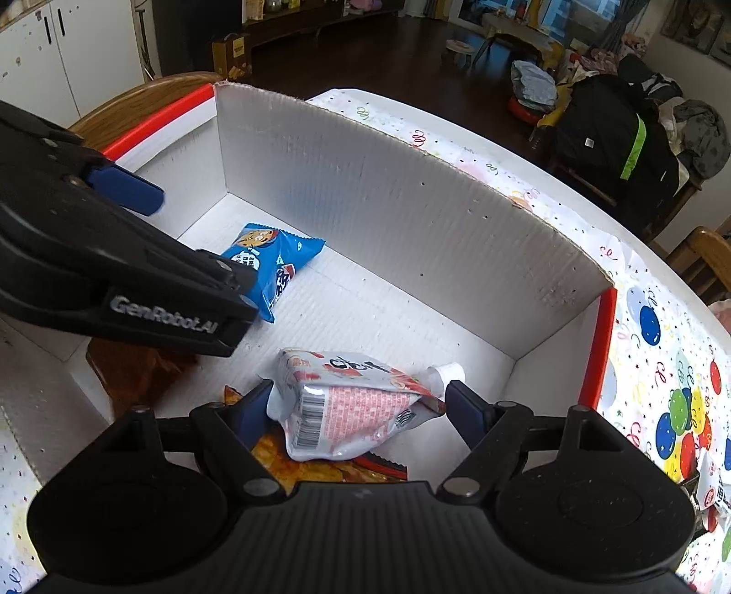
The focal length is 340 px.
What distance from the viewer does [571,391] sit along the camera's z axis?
12.7cm

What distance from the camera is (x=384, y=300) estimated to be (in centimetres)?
23.7

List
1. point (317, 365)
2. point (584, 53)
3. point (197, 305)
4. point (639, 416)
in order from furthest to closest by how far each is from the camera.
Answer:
point (584, 53)
point (639, 416)
point (317, 365)
point (197, 305)

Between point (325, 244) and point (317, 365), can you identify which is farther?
point (325, 244)

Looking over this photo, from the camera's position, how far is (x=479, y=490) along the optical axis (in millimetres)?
55

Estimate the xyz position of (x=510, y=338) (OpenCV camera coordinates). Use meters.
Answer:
(0.100, 0.023, 0.214)

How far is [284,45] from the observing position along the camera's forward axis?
205.7 cm

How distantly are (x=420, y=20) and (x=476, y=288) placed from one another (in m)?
4.373

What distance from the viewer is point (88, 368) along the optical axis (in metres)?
0.180

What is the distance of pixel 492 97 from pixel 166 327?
2598mm

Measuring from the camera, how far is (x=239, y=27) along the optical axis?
4.758ft

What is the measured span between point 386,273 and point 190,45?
199.6 centimetres

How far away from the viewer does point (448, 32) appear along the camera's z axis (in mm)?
2797

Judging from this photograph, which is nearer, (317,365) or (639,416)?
(317,365)

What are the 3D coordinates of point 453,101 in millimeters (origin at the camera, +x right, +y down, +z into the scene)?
(590, -1296, 1845)

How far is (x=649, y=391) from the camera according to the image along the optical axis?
23.1 cm

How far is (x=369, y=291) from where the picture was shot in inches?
9.42

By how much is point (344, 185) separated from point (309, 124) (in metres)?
0.044

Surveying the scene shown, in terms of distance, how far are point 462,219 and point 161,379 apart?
182 millimetres

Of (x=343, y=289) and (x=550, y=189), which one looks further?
(x=550, y=189)

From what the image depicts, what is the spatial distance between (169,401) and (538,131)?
2060mm

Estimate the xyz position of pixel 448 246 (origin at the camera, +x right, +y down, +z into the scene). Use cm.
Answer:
(5.0, -3.3, 19.1)

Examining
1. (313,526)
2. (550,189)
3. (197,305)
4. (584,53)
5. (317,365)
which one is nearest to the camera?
(313,526)
